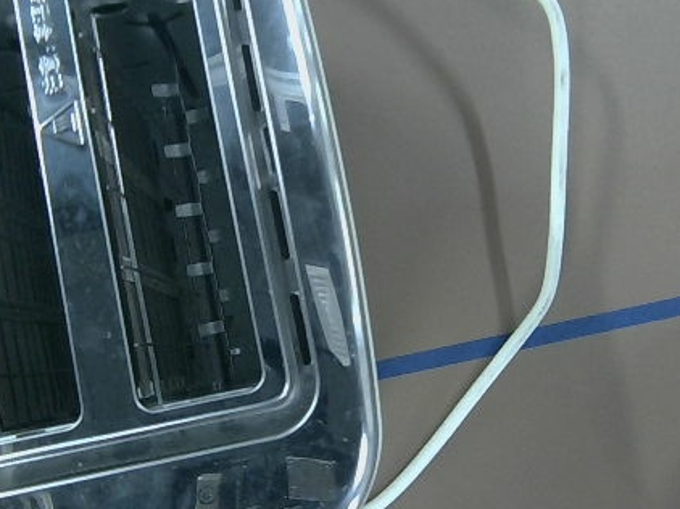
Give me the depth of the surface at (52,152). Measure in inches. ~8.8 inches
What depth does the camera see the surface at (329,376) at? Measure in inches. ~8.5 inches
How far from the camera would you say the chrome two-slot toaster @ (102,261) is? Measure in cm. ~22.1 centimeters
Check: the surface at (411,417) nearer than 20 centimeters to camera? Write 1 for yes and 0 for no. 0
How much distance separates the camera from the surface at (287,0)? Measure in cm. ~22.7 centimeters
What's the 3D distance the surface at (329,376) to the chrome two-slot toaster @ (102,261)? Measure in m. ~0.075 meters
